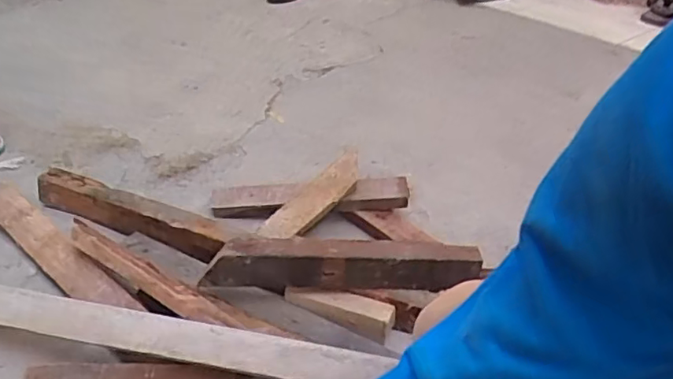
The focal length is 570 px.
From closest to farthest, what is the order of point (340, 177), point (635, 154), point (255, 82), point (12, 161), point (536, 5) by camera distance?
point (635, 154), point (340, 177), point (12, 161), point (255, 82), point (536, 5)

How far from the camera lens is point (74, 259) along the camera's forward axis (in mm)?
838

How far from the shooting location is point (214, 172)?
114.7 cm

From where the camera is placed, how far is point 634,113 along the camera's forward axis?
0.797 feet

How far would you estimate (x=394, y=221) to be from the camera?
98.5 centimetres

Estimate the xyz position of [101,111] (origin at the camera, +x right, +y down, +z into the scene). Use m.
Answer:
(-0.541, -0.179, 1.301)

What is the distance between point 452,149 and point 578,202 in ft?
3.079

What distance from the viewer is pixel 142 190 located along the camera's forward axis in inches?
42.14

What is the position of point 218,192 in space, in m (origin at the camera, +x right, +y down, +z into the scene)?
(-0.212, 0.006, 1.023)

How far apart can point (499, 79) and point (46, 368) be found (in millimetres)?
1090

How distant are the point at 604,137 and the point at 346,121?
1021 millimetres

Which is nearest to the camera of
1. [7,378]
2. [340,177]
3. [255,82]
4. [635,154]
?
[635,154]

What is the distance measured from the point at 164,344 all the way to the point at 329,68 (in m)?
0.917

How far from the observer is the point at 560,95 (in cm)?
135.0

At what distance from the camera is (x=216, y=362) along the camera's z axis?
0.687m

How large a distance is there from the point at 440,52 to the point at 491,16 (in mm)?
259

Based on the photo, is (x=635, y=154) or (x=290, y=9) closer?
(x=635, y=154)

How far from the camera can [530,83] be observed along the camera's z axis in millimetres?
1347

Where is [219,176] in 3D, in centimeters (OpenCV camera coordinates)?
(-23.3, -2.5, 113.2)

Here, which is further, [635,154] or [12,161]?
[12,161]

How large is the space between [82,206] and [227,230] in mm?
268

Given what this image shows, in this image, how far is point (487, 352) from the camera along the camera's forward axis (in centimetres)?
30.6

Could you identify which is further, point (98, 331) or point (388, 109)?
point (388, 109)
